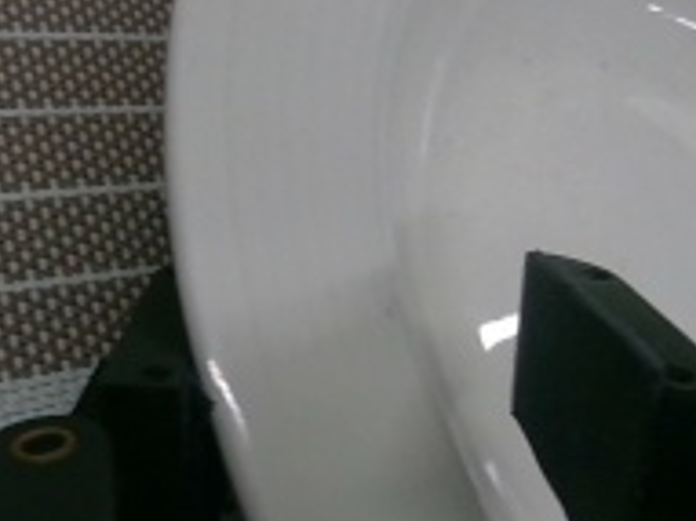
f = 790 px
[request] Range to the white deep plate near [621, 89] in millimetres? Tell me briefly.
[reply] It's 166 mm away.
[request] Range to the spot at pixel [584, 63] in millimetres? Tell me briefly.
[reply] It's 160 mm away.
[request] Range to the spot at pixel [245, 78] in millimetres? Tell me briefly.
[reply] It's 87 mm away.
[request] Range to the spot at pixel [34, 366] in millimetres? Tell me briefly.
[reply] It's 97 mm away.
